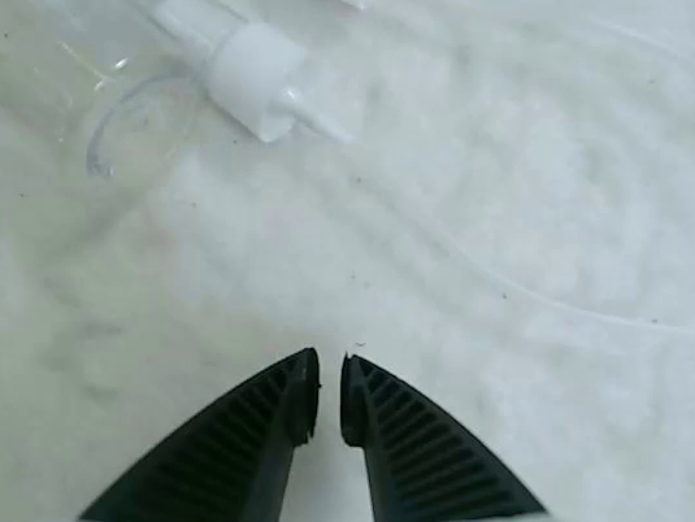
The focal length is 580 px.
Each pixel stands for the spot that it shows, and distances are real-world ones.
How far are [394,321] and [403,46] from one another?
0.072 metres

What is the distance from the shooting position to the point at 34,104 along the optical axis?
0.154 meters

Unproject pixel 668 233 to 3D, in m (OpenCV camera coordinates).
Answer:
(0.079, -0.007, 0.143)

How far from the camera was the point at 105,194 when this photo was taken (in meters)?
0.151

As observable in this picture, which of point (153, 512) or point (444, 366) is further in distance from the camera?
point (444, 366)

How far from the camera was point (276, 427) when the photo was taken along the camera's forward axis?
0.104 meters

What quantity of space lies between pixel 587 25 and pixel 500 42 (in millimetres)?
23

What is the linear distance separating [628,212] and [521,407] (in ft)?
0.180

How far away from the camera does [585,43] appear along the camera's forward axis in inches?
5.99

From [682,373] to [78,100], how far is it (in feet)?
0.538

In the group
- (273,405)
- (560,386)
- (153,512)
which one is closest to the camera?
(153,512)

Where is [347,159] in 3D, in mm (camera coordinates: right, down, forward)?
(0, -26, 150)

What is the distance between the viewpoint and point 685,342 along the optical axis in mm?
138

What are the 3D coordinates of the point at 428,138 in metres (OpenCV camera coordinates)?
(0.021, -0.031, 0.150)

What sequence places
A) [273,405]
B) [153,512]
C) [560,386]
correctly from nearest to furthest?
[153,512] < [273,405] < [560,386]

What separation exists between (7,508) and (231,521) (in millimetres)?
89

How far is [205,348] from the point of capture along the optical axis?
14.4cm

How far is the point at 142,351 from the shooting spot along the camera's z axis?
0.144 metres

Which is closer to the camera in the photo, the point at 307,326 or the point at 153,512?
the point at 153,512

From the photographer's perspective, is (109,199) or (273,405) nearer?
(273,405)

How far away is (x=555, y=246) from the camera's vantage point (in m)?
0.144

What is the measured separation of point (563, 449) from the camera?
13.6 cm

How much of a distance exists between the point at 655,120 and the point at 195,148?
11.7 cm
